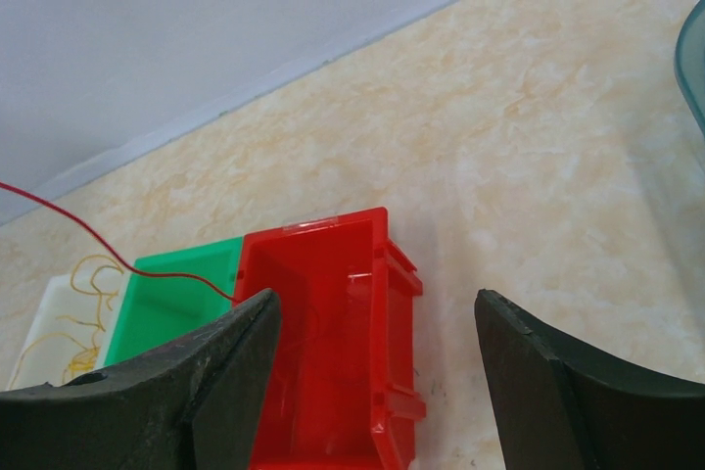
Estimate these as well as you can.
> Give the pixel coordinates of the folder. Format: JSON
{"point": null}
> At which pixel can you see a green bin, and how far away, in m? Format: JSON
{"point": [171, 305], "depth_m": 0.38}
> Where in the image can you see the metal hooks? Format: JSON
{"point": null}
> Find a white bin and give the pixel. Format: JSON
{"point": [59, 323]}
